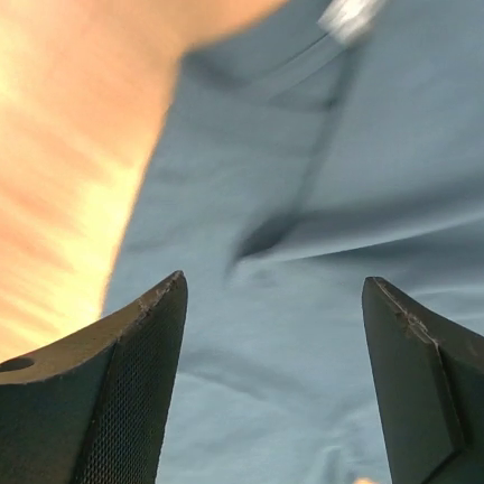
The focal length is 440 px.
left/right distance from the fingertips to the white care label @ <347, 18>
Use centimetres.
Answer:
3.2 centimetres right
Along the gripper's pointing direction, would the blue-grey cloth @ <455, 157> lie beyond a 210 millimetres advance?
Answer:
no
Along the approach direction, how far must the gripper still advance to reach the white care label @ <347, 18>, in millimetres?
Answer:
122 millimetres
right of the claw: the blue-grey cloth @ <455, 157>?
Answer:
yes
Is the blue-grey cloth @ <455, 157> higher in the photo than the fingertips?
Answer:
yes
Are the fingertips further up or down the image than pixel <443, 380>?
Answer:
up
